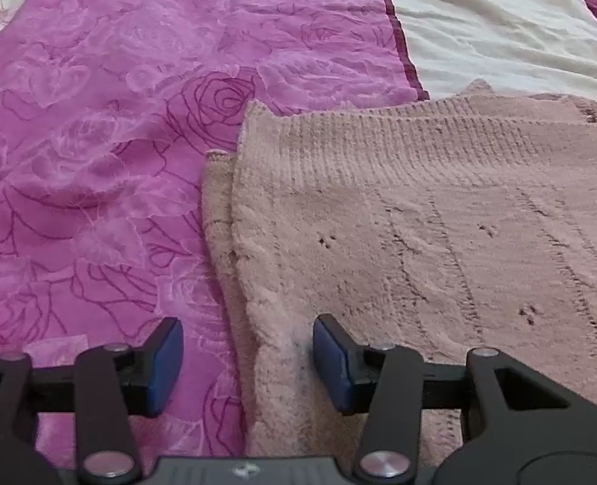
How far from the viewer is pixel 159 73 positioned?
306mm

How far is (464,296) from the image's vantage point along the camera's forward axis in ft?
0.595

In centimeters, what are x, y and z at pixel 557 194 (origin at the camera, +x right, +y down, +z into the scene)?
(14.1, -2.3, 22.7)

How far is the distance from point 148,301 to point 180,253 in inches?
1.14

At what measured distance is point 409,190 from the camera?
0.753ft

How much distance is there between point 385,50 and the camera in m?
0.361

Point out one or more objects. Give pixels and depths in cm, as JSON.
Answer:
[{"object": "bedspread", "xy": [50, 140], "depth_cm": 26.1}, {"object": "pink garment", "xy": [495, 254], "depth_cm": 19.7}]

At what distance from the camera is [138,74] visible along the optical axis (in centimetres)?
30.7

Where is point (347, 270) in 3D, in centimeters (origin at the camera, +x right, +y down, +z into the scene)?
(2.0, 1.2, 19.3)

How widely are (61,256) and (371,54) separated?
0.279 m

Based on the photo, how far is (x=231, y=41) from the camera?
35.9 cm

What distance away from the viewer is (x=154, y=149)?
250mm

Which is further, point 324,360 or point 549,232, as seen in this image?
point 549,232

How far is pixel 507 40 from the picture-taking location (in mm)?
387

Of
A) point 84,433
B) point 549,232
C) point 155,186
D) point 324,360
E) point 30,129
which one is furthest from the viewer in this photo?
point 30,129

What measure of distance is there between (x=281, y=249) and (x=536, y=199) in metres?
0.136

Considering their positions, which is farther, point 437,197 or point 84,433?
point 437,197

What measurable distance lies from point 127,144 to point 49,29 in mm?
255
